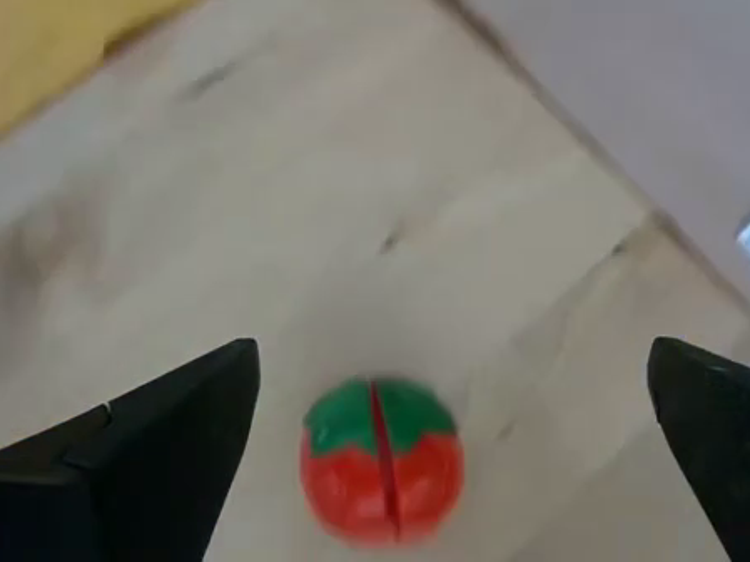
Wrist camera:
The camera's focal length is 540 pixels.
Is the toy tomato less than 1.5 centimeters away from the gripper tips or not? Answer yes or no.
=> no
